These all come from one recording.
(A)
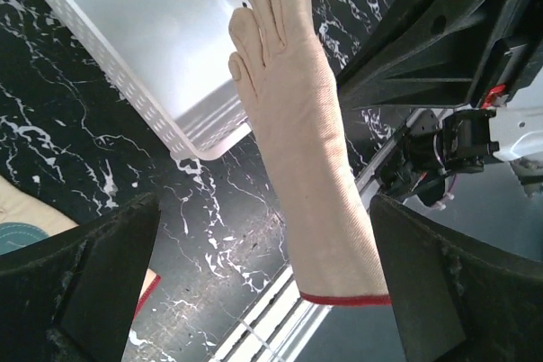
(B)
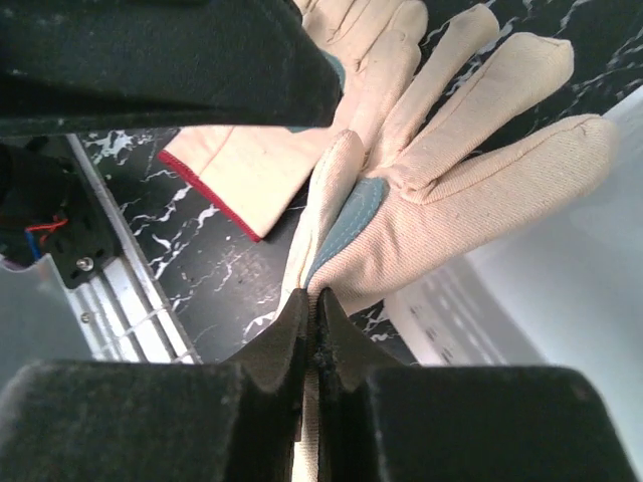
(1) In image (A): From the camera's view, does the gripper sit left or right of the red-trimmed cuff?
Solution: Left
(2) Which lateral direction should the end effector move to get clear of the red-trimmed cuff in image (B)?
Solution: Right
